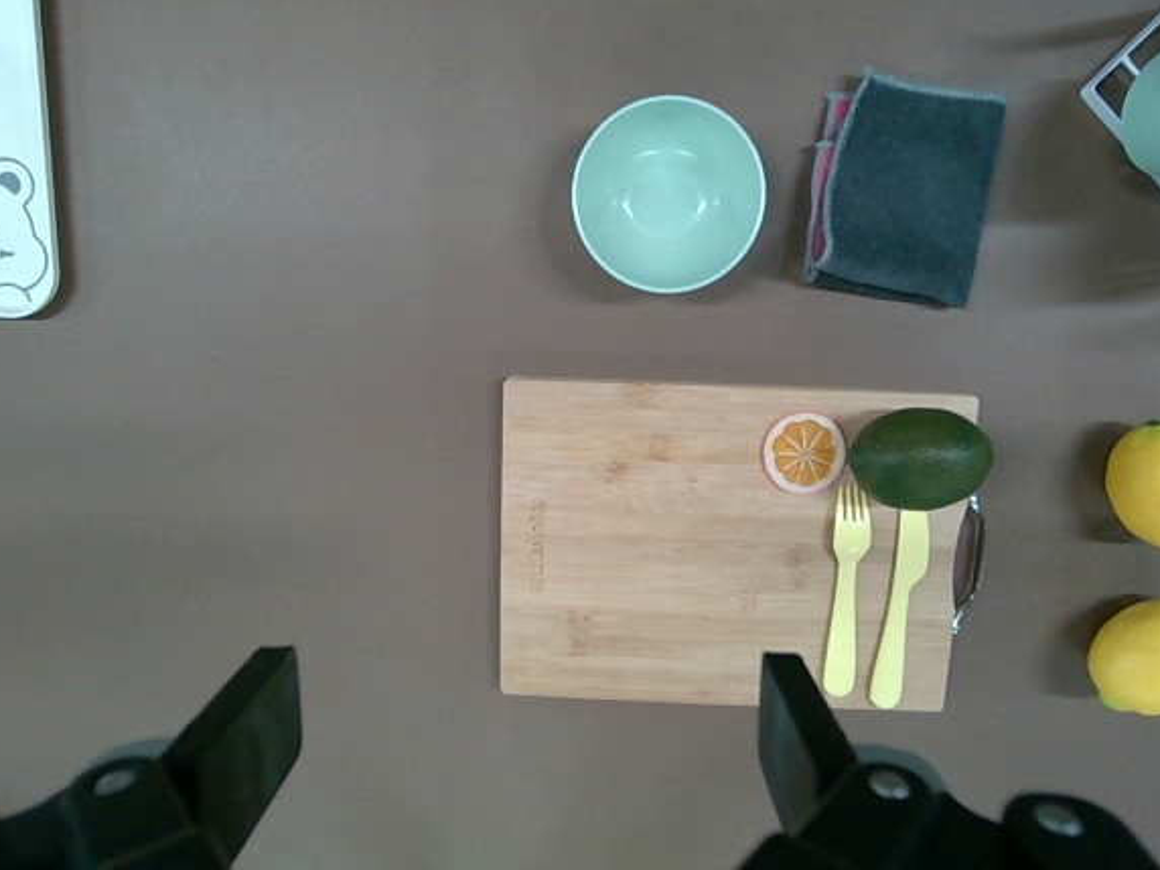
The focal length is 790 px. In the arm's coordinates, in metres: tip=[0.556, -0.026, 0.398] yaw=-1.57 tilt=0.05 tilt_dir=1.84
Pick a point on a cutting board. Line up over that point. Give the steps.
Cutting board: pixel (645, 526)
Going straight down, the gripper lands at: (593, 401)
Error right in the image ≈ 0.037 m
Error up in the image ≈ -0.089 m
Image right, in the arm's axes = (cos(yaw), sin(yaw)) = (cos(-1.57), sin(-1.57)) = (0.001, -1.000)
Image up, in the arm's axes = (-sin(yaw), cos(yaw)) = (1.000, 0.001)
Move = error right * image right + error up * image up = 0.037 * (0.001, -1.000) + (-0.089) * (1.000, 0.001) = (-0.089, -0.037) m
Target = tip + move = (0.556, -0.026) + (-0.089, -0.037) = (0.467, -0.063) m
Length of the move = sqrt((-0.089)^2 + (-0.037)^2) = 0.096 m
Already lined up (within 0.02 m)? 0.096 >= 0.02, so no
